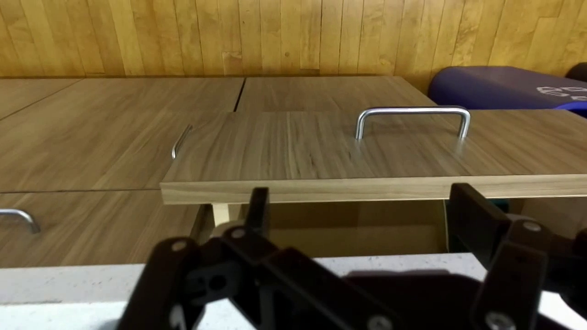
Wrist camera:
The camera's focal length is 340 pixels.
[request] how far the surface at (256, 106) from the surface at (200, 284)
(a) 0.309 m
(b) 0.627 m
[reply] b
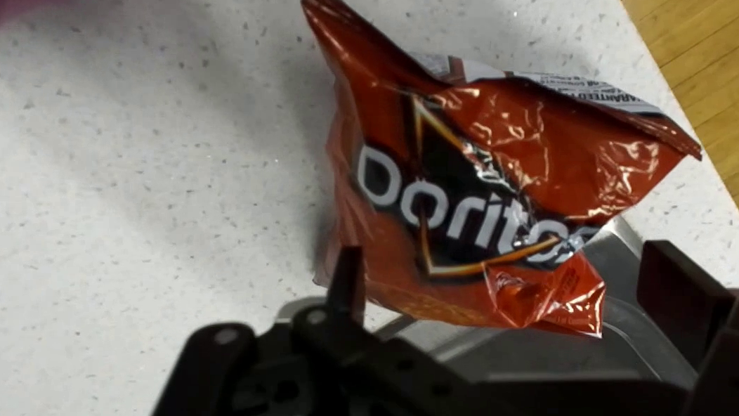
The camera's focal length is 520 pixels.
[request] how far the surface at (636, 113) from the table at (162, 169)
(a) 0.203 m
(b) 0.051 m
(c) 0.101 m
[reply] a
